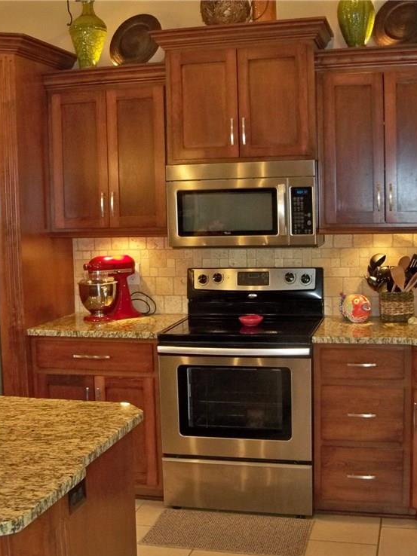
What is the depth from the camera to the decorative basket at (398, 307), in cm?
404.5
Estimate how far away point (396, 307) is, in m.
3.975
